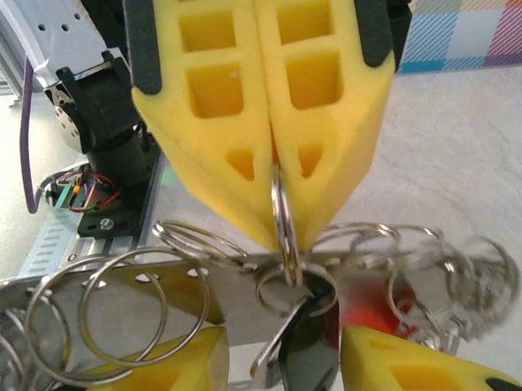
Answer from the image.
Prompt: To slide the flat metal strip at (222, 279) horizontally in the image until it touches the red-headed key at (364, 321), which way does the flat metal strip at (222, 279) move, right or left? Return JSON.
Response: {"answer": "right"}

Prompt: Which way should I slide the crop box to centre the red-headed key at (364, 321), left or right? Return JSON.
Response: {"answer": "right"}

Prompt: If the flat metal strip at (222, 279) and the black-headed key at (310, 355) swapped places, on which side of the black-headed key at (310, 355) would the flat metal strip at (222, 279) then be in the image, right or left? Return JSON.
Response: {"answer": "right"}

